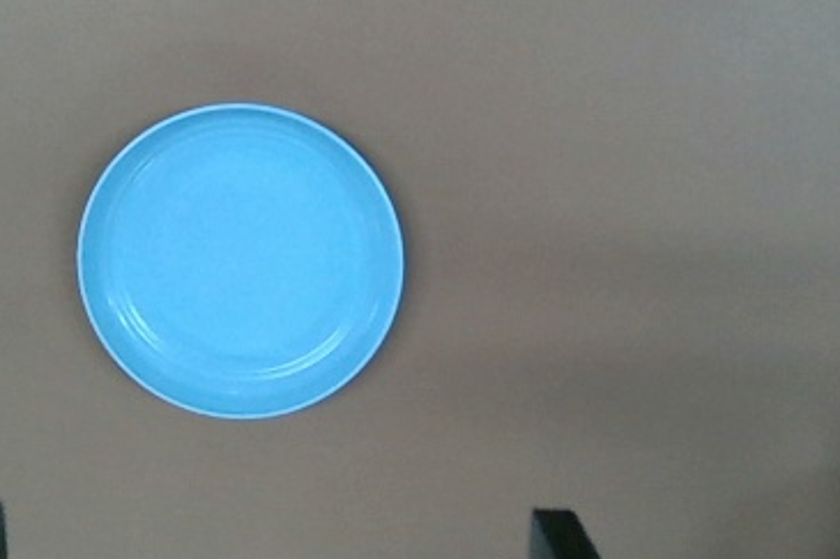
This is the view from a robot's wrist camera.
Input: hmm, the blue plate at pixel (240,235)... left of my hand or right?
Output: Left.
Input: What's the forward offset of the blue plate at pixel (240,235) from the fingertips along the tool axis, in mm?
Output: Approx. 396 millimetres.
